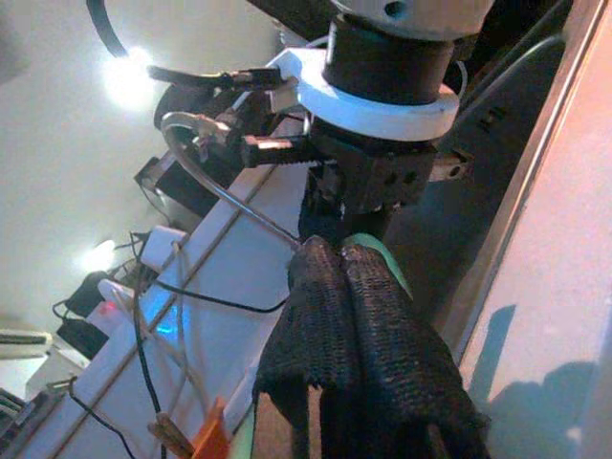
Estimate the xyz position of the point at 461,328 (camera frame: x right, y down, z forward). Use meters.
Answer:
(0.084, 0.051, 0.212)

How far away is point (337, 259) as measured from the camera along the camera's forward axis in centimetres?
8.4

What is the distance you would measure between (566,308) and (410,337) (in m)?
0.132

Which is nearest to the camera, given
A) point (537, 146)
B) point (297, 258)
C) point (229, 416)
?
point (297, 258)

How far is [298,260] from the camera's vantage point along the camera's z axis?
8.3cm

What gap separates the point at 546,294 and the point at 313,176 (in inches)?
4.67

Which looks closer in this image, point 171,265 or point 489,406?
point 489,406

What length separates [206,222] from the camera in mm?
635

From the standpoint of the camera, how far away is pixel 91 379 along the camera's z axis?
0.554m

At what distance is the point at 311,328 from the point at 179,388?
58.6 cm

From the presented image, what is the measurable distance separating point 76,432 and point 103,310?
0.175 m

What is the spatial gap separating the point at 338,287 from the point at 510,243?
0.607 feet

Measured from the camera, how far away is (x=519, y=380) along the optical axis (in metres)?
0.156

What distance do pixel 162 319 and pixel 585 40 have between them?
0.605 m

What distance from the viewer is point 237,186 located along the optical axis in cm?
65.6

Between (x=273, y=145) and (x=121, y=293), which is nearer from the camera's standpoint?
(x=273, y=145)

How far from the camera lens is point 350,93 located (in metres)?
0.142

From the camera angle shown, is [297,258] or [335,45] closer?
[297,258]

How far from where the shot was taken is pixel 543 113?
0.278 m

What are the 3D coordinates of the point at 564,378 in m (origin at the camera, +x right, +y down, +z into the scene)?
(0.094, 0.052, 0.141)

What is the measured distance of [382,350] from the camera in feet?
0.200

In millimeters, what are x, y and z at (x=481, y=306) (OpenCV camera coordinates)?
(94, 39, 208)

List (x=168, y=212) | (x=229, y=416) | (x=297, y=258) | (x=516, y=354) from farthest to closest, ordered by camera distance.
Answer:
(x=168, y=212) → (x=229, y=416) → (x=516, y=354) → (x=297, y=258)
